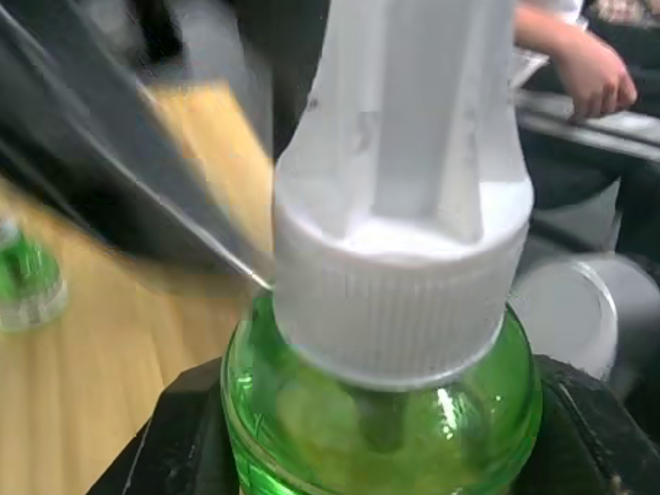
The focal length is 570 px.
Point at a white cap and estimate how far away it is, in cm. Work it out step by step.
Location: (403, 193)
Endpoints: (276, 181), (528, 181)
Apparent size = 528 - 276 = 252 px
True size ≈ 2.5 cm
Distance = focal length × true size / apparent size = 570 × 2.5 / 252 = 5.7 cm
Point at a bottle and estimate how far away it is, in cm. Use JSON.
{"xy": [382, 386], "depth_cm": 5.9}
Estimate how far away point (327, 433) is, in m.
0.06
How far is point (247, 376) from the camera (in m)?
0.07
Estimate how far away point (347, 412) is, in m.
0.06
